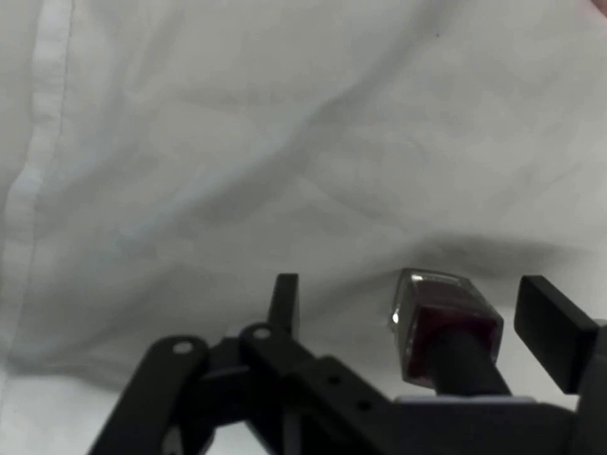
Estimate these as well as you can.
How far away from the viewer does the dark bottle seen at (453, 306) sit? 5.4 inches
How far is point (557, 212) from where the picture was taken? 6.6 inches
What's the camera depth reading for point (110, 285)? 7.6 inches
